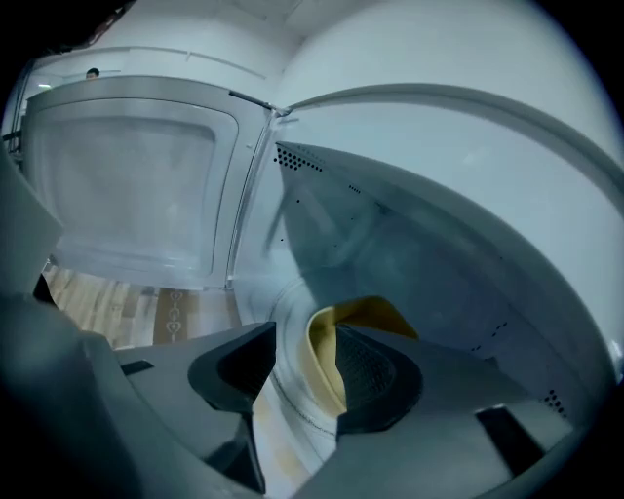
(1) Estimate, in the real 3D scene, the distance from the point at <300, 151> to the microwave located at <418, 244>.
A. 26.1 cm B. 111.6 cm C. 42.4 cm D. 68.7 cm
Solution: A
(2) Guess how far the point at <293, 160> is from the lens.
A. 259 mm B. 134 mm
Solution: B
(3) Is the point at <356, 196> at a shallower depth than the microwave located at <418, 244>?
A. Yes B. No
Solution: A
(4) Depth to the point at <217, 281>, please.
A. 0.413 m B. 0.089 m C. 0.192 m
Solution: C
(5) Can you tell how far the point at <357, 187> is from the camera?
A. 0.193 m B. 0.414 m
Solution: A
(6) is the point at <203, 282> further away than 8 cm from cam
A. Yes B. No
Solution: A
